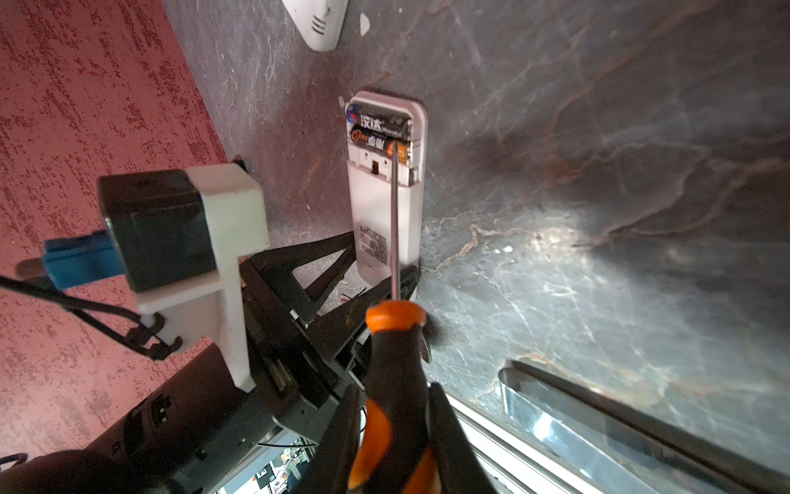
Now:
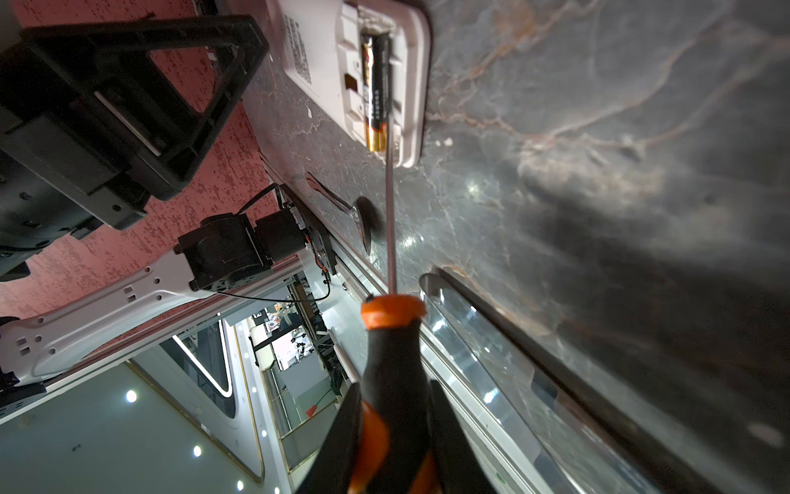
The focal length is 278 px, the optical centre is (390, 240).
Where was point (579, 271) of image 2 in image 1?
[667, 333]
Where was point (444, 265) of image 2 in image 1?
[520, 356]
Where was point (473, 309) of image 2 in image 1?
[565, 396]
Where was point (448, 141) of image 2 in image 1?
[508, 248]
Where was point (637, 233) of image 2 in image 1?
[707, 291]
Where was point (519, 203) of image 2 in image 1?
[590, 286]
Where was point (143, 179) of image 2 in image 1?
moved
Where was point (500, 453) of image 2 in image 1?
out of view
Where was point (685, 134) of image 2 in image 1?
[713, 220]
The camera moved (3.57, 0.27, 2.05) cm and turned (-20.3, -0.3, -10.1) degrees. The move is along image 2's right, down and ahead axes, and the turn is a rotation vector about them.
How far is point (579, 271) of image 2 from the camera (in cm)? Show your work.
In image 1: (667, 333)
Lens distortion: small
Without the rotation = (667, 333) rotated by (20.3, 0.3, 10.1) degrees = (637, 275)
Disparity in x = 637 − 579 = 58 px
Pixels from centre = 637 − 390 = 247 px
Depth = (focal length × move right − pixels from centre × move ahead) / disparity = (278 × 3.57 − 247 × 2.05) / 58 = (992.46 − 506.35) / 58 = 486.11 / 58 = 8.4 cm
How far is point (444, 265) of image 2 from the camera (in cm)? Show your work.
In image 1: (520, 356)
Lens distortion: small
Without the rotation = (520, 356) rotated by (20.3, 0.3, 10.1) degrees = (498, 271)
Disparity in x = 498 − 444 = 54 px
Pixels from centre = 498 − 390 = 108 px
Depth = (focal length × move right − pixels from centre × move ahead) / disparity = (278 × 3.57 − 108 × 2.05) / 54 = (992.46 − 221.4) / 54 = 771.06 / 54 = 14.3 cm
